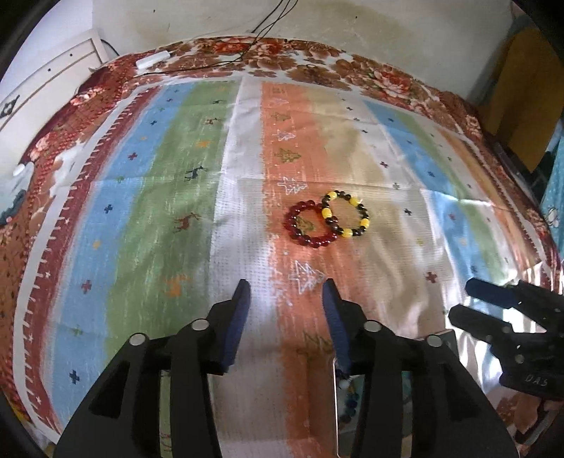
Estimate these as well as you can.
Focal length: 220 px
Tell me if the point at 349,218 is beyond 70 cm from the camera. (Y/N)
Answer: N.
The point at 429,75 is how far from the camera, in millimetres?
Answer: 721 mm.
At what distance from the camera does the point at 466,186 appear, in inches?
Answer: 17.0 in.
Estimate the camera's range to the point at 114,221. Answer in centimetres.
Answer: 22.6 cm.
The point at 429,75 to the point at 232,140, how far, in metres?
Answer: 1.141 m.
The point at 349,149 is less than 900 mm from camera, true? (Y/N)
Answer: Y.
